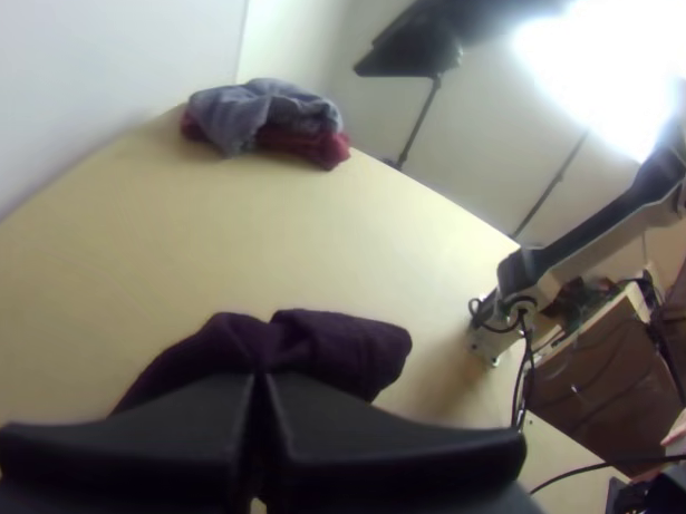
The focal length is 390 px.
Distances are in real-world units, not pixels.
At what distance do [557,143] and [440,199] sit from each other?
3.417ft

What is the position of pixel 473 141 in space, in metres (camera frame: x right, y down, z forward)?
(0.585, -0.496, 1.562)

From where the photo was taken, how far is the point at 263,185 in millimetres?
590

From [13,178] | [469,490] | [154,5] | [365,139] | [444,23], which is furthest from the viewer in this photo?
[365,139]

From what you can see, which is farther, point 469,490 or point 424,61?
point 424,61

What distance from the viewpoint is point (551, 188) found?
1.51 metres

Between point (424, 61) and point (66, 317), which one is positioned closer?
point (424, 61)

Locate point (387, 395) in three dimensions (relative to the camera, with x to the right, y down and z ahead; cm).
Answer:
(5.7, 16.0, 43.0)

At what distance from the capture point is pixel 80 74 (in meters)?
0.51

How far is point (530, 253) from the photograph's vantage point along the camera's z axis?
0.47 meters

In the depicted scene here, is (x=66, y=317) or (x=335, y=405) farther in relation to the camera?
(x=66, y=317)

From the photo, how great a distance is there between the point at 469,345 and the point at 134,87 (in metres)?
0.79

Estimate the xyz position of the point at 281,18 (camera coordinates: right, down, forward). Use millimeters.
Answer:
(-160, -791, 1088)

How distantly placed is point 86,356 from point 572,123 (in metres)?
1.70

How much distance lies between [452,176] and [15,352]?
5.668 ft

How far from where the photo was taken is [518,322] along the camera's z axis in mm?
473

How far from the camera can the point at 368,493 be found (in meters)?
0.04

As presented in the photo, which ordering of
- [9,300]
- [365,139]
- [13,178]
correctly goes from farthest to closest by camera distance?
[365,139] → [13,178] → [9,300]

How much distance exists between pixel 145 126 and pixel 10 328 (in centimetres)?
43.8

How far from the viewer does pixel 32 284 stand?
0.35 m

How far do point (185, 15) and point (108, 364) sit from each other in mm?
760

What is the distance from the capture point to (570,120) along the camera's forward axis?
1.31m

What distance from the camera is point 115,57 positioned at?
56.8 centimetres
